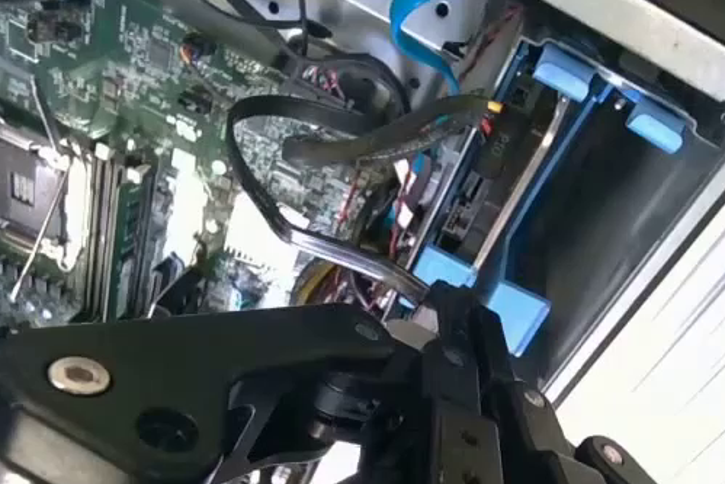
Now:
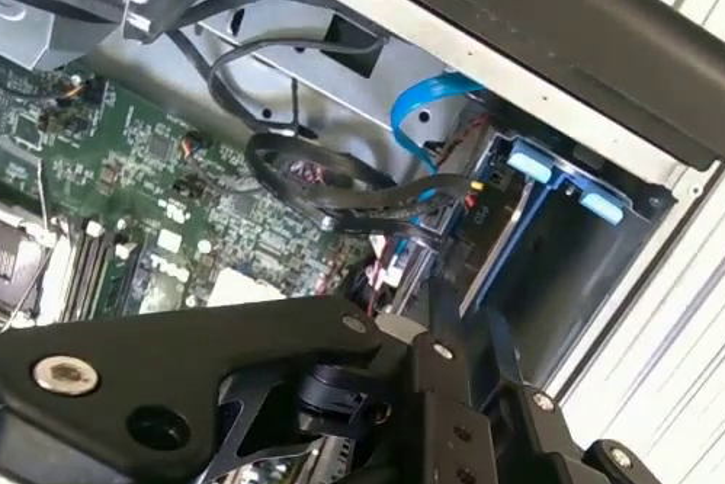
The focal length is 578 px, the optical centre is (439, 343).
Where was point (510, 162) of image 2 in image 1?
[537, 74]
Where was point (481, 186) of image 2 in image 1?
[499, 108]
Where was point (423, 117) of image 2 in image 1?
[441, 10]
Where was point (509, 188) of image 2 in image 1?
[537, 106]
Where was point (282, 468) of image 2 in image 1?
hidden
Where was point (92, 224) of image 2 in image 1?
[99, 146]
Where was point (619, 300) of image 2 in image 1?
[672, 248]
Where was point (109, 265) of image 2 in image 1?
[122, 190]
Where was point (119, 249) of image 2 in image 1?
[131, 173]
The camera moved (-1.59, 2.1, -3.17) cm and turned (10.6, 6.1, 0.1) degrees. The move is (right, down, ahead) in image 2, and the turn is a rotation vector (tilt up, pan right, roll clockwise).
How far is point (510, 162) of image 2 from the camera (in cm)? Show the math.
Match in image 1: (537, 74)
Lens distortion: small
With the camera's turn undone = (537, 74) rotated by (-10.6, -6.1, -0.1) degrees = (470, 197)
Shift in x = 470 − 510 = -40 px
Pixels from centre = 470 − 439 = 31 px
Depth = (focal length × move right − pixels from centre × move ahead) / shift = (578 × (-1.59) − 31 × (-3.17)) / (-40) = (-919.02 − (-98.27)) / (-40) = -820.75 / (-40) = 20.5 cm
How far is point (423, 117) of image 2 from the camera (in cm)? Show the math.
Match in image 1: (441, 10)
Lens distortion: small
With the camera's turn undone = (441, 10) rotated by (-10.6, -6.1, -0.1) degrees = (381, 139)
Shift in x = 381 − 423 = -42 px
Pixels from centre = 381 − 439 = -58 px
Depth = (focal length × move right − pixels from centre × move ahead) / shift = (578 × (-1.59) − (-58) × (-3.17)) / (-42) = (-919.02 − 183.86) / (-42) = -1102.88 / (-42) = 26.3 cm
